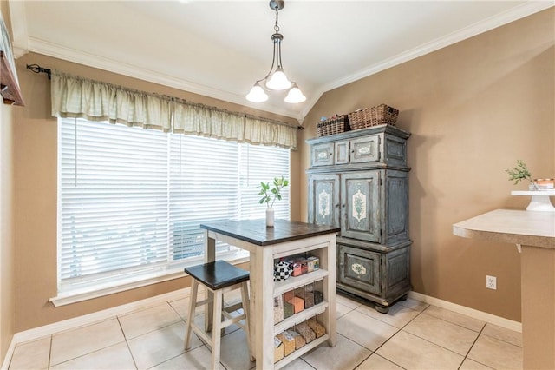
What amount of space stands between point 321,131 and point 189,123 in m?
1.64

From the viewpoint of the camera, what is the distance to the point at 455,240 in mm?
2498

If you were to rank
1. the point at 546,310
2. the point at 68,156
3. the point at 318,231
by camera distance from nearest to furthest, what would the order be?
the point at 546,310 → the point at 318,231 → the point at 68,156

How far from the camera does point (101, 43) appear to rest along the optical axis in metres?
2.28

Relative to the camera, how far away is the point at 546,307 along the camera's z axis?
0.93 m

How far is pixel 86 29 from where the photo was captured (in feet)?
7.04

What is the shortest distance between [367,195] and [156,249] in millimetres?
2400

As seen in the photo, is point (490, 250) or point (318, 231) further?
point (490, 250)

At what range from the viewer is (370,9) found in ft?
7.05

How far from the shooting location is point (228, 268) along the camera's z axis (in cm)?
194

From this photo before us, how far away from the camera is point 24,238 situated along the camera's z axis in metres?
2.05

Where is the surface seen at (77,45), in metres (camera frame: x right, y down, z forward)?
(-1.82, -1.27, 2.22)

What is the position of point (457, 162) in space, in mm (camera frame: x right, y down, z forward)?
(1832, -225, 2475)

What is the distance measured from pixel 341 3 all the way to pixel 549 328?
8.05 feet

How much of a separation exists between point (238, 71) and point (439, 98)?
2.31 meters

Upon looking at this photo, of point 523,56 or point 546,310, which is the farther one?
point 523,56

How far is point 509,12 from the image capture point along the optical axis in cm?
215

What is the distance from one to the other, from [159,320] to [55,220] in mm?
1322

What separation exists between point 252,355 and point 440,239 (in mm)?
2188

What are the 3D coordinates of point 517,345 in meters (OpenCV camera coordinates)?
(1.91, 1.27, 1.94)

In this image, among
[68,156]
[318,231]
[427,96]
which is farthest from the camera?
[427,96]

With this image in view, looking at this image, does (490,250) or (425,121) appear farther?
(425,121)

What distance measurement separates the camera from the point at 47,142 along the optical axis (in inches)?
84.4
